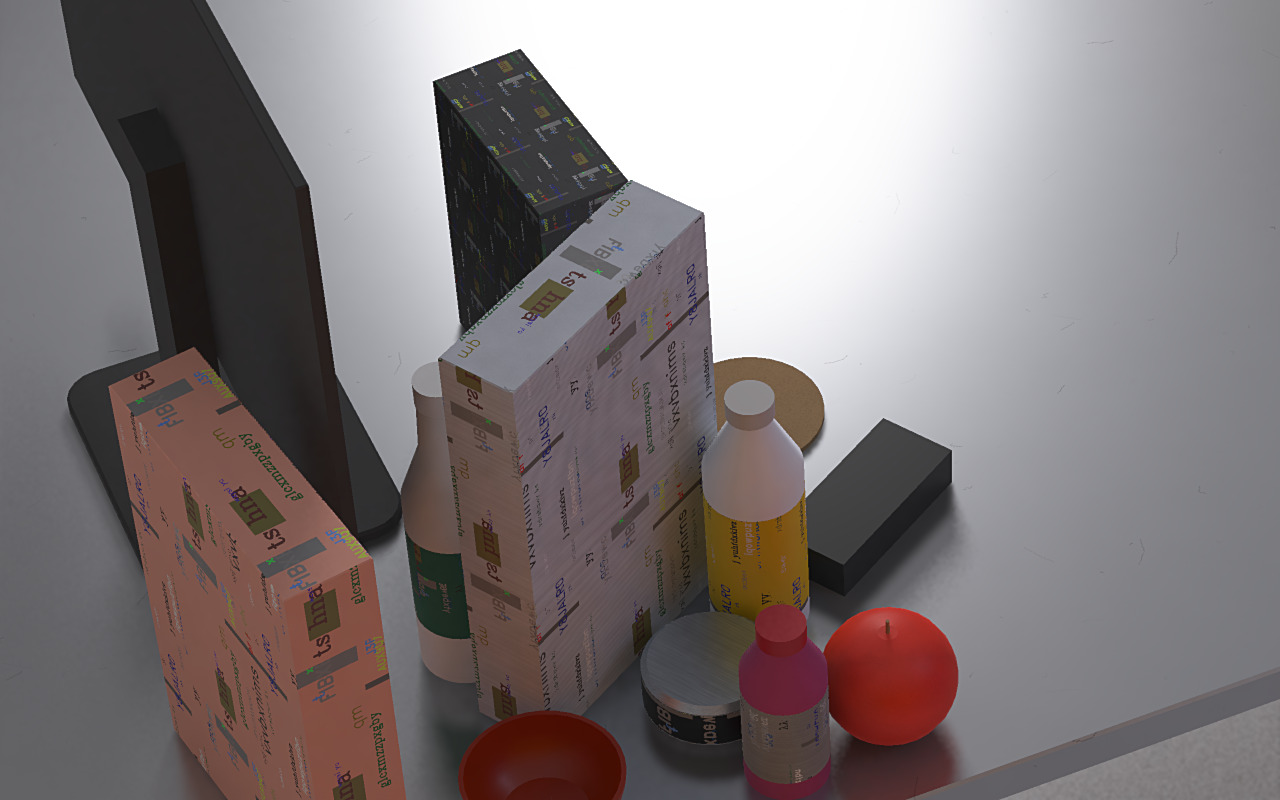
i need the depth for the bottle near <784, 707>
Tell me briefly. Somewhere near 2.58 m.
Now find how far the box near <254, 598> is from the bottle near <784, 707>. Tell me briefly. ~0.34 m
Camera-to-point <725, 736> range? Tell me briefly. I'd say 2.66 m.
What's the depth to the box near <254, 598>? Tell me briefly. Looks like 2.42 m.
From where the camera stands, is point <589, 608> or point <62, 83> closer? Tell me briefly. The closer one is point <589, 608>.
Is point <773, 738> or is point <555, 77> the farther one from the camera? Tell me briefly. Point <555, 77> sits farther back.
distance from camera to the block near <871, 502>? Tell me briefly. Somewhere near 2.77 m.
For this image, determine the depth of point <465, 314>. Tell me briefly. About 2.93 m from the camera.
